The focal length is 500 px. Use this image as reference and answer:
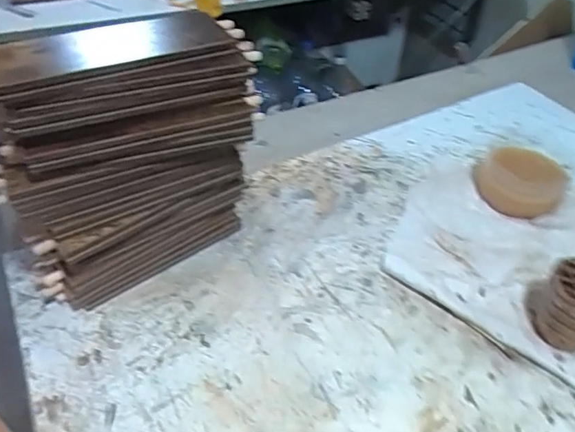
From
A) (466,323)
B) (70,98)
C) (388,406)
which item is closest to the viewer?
(70,98)

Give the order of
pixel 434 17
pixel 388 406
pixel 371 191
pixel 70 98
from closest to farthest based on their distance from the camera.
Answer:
pixel 70 98 → pixel 388 406 → pixel 371 191 → pixel 434 17

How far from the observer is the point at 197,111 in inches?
16.70

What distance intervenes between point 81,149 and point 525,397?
0.441 meters

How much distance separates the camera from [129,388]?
0.452m

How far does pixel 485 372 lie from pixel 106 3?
1.286 meters

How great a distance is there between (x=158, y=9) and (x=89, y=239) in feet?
3.458

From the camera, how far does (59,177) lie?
1.375 feet

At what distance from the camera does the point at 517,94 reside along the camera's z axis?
0.814m

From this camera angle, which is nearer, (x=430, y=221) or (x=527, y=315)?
(x=527, y=315)

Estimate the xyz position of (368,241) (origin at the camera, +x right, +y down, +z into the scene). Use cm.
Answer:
(9.5, 2.9, 58.4)

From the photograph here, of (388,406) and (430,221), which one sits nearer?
(388,406)

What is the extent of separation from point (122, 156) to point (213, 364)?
20.5cm

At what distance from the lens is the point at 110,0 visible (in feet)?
4.306

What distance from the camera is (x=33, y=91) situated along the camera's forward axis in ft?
1.190

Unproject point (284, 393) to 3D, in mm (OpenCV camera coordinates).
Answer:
(-2, 156, 453)

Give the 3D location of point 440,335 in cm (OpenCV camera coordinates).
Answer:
(15.2, 11.8, 49.7)

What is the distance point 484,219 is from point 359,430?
0.997 feet

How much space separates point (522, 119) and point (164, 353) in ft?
2.066

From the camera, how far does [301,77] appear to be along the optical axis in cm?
162.5

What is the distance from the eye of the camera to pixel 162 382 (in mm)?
457

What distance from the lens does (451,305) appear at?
518 mm

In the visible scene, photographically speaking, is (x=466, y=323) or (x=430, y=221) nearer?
(x=466, y=323)
